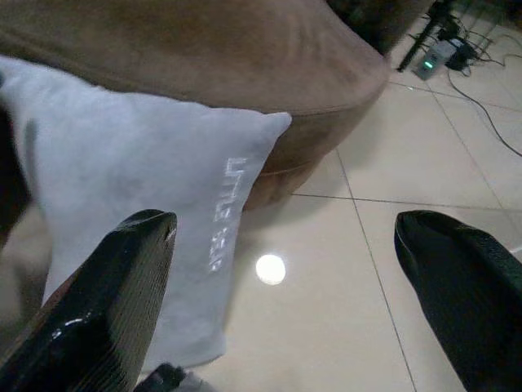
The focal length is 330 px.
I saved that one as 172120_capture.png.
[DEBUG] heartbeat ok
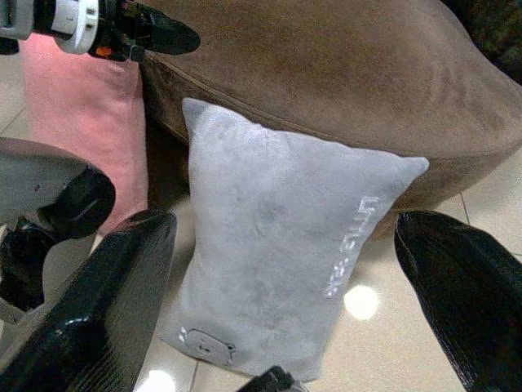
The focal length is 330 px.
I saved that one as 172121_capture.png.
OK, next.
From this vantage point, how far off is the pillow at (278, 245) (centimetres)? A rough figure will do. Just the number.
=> 37
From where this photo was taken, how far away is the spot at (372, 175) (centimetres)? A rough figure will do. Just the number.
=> 35
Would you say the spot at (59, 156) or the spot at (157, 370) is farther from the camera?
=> spot at (157, 370)
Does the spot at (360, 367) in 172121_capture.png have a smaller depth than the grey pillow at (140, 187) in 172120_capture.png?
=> no
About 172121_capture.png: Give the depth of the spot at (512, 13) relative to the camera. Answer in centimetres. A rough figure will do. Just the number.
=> 46
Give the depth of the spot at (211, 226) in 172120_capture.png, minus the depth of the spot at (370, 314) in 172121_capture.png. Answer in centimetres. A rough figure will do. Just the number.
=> -27
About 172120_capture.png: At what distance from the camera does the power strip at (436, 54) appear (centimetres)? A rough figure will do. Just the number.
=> 128
